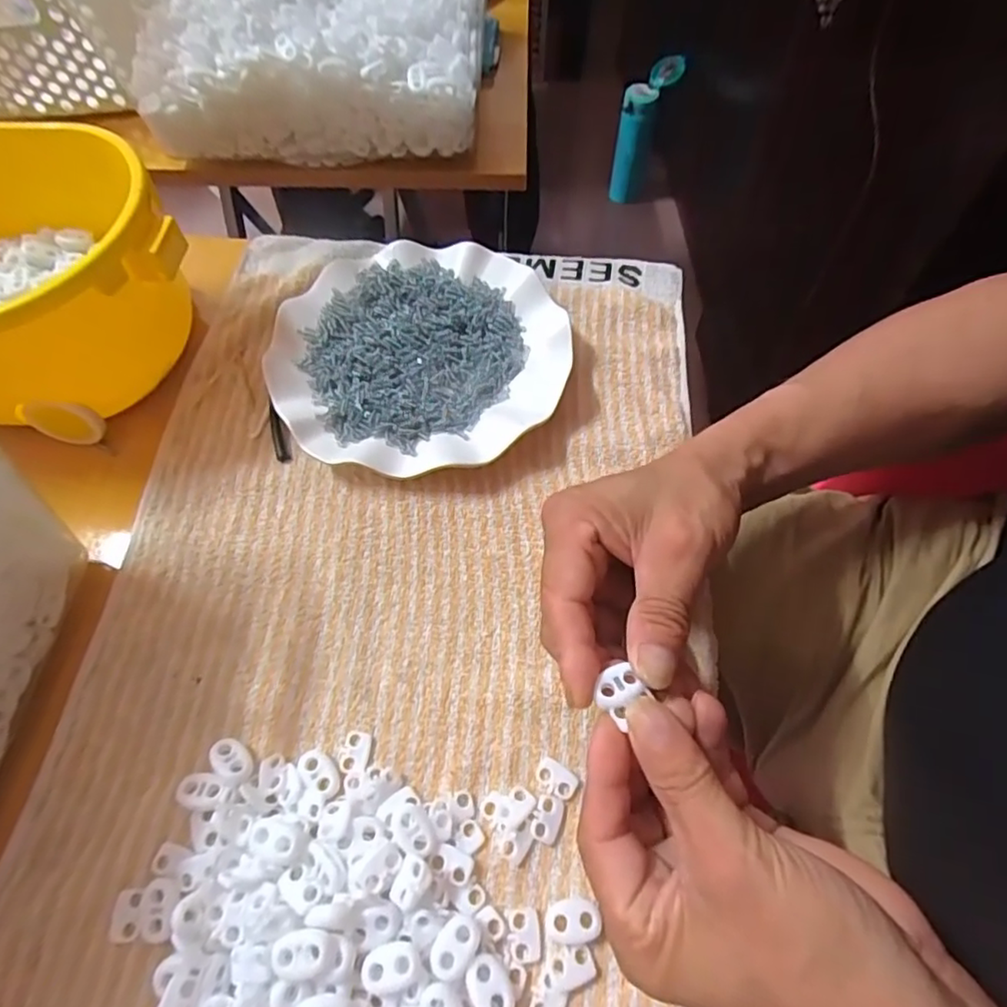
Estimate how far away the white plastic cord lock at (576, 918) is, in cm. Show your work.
Endpoints: (544, 921), (601, 921)
Physical size ≈ 2.3 cm
Size in pixels = 601 - 544 = 57 px
Focal length ≈ 610 px
Distance = focal length * physical size / size in pixels = 610 * 2.3 / 57 = 24.6 cm
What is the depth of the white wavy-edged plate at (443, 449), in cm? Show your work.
Endpoints: (261, 359), (572, 359)
Physical size ≈ 19.7 cm
Size in pixels = 572 - 261 = 311 px
Distance = focal length * physical size / size in pixels = 610 * 19.7 / 311 = 38.6 cm
